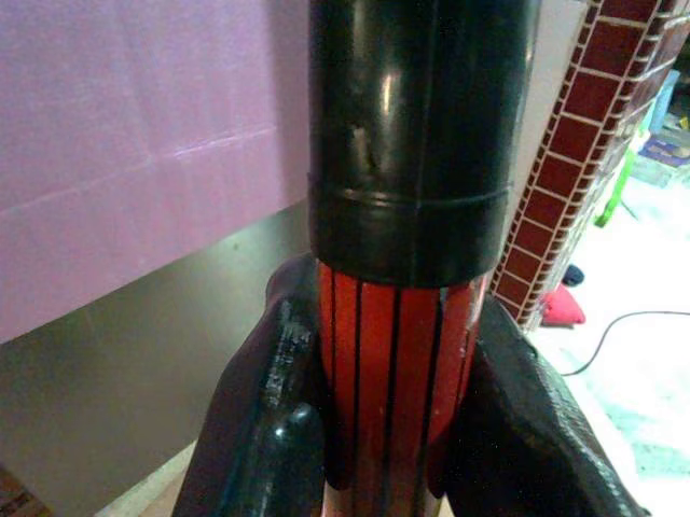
Checking: how far is point 121,129 from point 161,147, in millimetres? Answer: 44 mm
Please identify which of point 52,105 and point 190,197 is nearest the camera. Answer: Point 52,105
Which has the larger depth value, point 26,27 or point 121,129? Answer: Point 121,129
